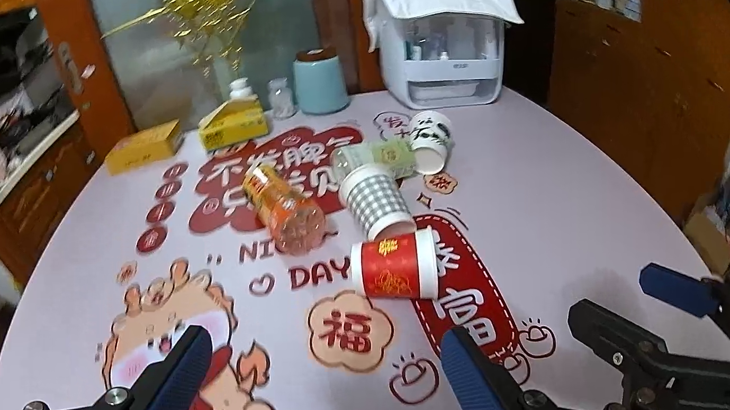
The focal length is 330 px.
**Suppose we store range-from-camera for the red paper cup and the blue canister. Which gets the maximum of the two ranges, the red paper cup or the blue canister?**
the blue canister

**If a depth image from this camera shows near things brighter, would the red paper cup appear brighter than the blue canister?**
yes

